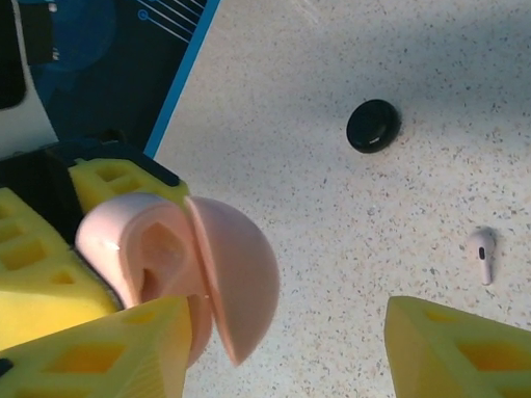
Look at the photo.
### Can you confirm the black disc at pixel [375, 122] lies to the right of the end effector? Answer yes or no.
yes

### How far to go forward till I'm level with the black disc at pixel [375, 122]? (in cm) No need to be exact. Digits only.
26

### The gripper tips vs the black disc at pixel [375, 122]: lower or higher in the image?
lower

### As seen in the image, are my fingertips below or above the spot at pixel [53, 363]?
above

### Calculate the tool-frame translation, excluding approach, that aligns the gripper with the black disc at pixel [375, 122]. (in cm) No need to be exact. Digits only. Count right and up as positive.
(8, -5)

